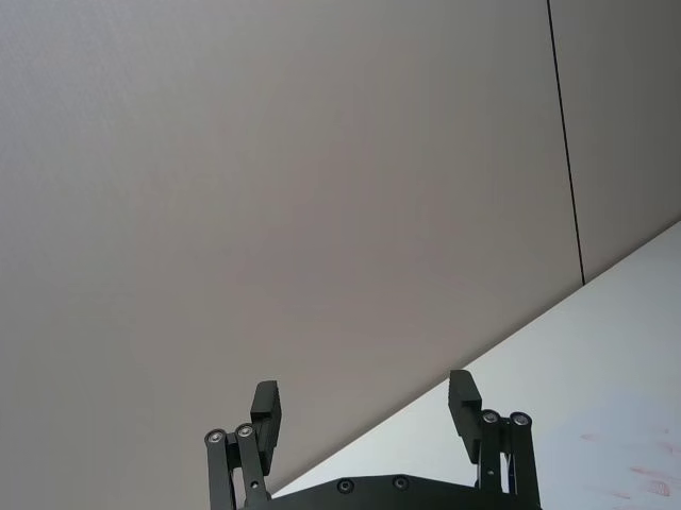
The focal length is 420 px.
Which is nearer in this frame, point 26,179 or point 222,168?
point 26,179

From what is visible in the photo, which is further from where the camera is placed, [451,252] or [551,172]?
[551,172]

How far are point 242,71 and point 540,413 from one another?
395 millimetres

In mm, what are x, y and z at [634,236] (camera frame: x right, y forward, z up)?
(477, 670, 33)

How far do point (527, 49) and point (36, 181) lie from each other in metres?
0.53

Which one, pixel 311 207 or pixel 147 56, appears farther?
pixel 311 207

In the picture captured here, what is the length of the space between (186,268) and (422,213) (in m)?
0.25

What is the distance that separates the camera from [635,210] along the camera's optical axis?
66.2 centimetres

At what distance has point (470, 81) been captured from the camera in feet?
1.54

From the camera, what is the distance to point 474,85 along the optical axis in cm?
47.3

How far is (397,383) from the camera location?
47.4 cm

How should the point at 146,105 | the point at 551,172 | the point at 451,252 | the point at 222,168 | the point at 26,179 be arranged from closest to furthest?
the point at 26,179
the point at 146,105
the point at 222,168
the point at 451,252
the point at 551,172

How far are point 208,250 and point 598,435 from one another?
358mm

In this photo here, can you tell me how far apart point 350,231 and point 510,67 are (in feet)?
0.94

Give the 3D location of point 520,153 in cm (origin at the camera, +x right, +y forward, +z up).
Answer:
(22.7, 52.2, 13.0)

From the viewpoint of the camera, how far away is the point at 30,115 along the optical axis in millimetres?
293

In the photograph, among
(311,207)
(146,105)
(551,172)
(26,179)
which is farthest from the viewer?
(551,172)

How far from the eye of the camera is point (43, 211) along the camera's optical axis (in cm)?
30.2

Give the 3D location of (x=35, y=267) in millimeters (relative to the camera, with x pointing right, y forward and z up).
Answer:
(-223, 304, -8)

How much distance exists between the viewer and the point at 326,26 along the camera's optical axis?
385 mm

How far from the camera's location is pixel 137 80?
32.1 cm

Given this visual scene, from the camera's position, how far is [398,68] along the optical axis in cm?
42.5

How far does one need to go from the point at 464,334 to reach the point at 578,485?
8.77 inches
